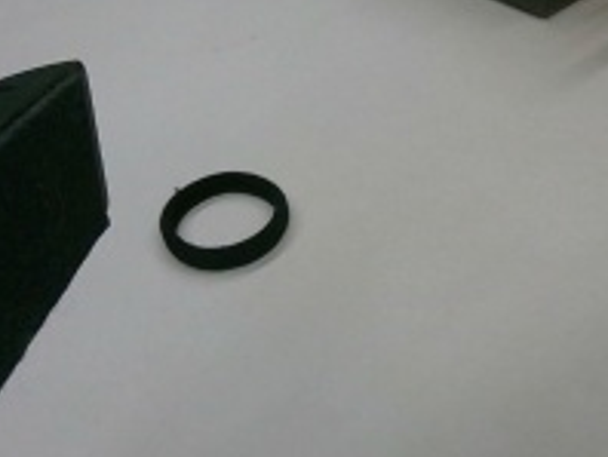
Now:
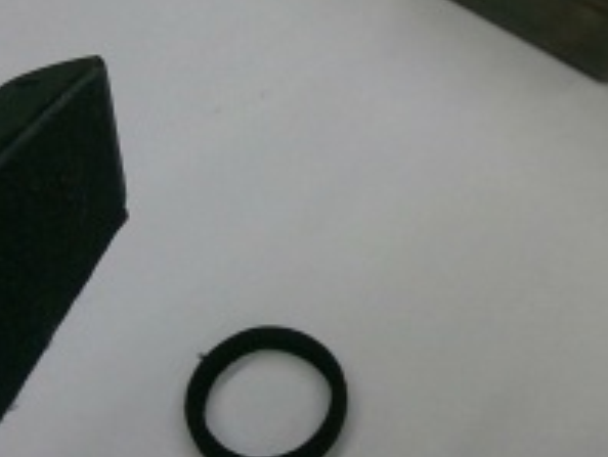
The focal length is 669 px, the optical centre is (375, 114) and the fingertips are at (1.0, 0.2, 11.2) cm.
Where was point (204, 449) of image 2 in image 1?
[173, 249]
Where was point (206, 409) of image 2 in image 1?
[178, 226]
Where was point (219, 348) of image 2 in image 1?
[193, 185]
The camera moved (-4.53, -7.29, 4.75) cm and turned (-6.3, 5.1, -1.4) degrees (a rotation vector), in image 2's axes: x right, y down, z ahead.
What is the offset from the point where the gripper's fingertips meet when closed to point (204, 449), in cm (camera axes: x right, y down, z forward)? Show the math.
Same point in image 1: (173, 249)
Lens distortion: small
Corrected for the turn = (173, 249) rotated by (6.3, -5.1, 1.4) degrees = (107, 171)
Parallax in y = 171 − 449 = -278 px
Pixels from centre = 171 − 114 = 57 px
Depth = (focal length × move down − pixels from centre × move ahead) ÷ parallax = (669 × (-7.29) − 57 × 4.75) ÷ (-278) = (-4877.01 − 270.75) ÷ (-278) = -5147.76 ÷ (-278) = 18.5 cm
Right of the camera ≈ -4.8 cm
Down from the camera ≈ 9.4 cm
From the fingertips = (right, down, depth) − fingertips = (-4.8, 9.4, 18.5) − (1.0, 0.2, 11.2) = (-5.8, 9.2, 7.3) cm
Would closing now pinch that exact spot? no
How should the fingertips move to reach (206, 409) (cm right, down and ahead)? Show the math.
Same point in image 1: (178, 226)
Lens distortion: small
Corrected for the turn = (178, 226) rotated by (6.3, -5.1, 1.4) degrees = (112, 148)
Parallax in y = 148 − 409 = -261 px
Pixels from centre = 148 − 114 = 34 px
Depth = (focal length × move down − pixels from centre × move ahead) ÷ parallax = (669 × (-7.29) − 34 × 4.75) ÷ (-261) = (-4877.01 − 161.5) ÷ (-261) = -5038.51 ÷ (-261) = 19.3 cm
Right of the camera = (x − centre x) × depth ÷ focal length = (206 − 375) × 19.3 ÷ 669 = -4.9 cm
Down from the camera = (y − centre y) × depth ÷ focal length = (409 − 114) × 19.3 ÷ 669 = 8.5 cm
From the fingertips = (right, down, depth) − fingertips = (-4.9, 8.5, 19.3) − (1.0, 0.2, 11.2) = (-5.9, 8.3, 8.1) cm
Would closing now pinch that exact spot? no
